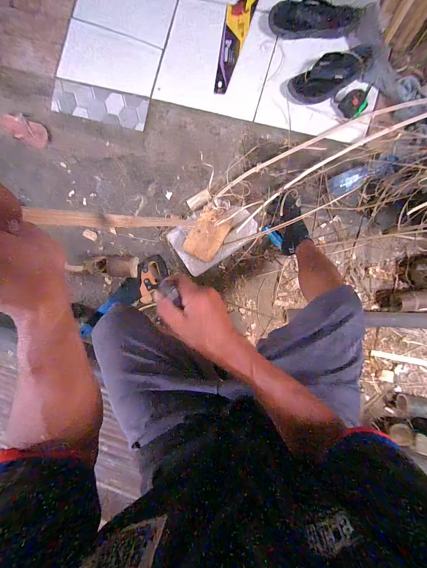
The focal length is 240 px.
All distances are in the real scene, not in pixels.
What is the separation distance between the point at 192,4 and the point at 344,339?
1.286 m

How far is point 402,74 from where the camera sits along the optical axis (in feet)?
2.671

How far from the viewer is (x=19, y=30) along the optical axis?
0.996m

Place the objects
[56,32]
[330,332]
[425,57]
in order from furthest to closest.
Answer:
[56,32], [425,57], [330,332]

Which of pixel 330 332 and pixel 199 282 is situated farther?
pixel 199 282

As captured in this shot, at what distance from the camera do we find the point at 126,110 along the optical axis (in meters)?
0.937

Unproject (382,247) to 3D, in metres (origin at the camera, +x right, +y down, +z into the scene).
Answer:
(0.635, -0.136, 0.895)

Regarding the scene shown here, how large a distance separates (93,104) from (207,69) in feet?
1.535

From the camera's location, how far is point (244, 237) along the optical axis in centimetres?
87.0

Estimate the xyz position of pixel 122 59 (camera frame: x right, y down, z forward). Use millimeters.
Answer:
(-359, -883, 932)

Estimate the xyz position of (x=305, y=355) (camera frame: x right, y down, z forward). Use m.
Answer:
(0.193, 0.151, 0.499)

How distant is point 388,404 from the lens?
0.883 meters

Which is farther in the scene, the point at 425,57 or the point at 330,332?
the point at 425,57

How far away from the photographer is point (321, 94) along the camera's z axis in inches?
33.82

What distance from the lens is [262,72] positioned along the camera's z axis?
884mm

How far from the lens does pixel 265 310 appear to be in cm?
94.1

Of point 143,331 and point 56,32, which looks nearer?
point 143,331

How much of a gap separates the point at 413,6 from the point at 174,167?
92.0cm

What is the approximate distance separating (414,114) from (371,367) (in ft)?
2.887

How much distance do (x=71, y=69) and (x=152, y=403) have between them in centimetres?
129.5

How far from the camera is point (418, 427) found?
2.750 feet

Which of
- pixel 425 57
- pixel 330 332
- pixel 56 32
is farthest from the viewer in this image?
pixel 56 32

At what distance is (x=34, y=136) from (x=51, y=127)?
0.254 feet
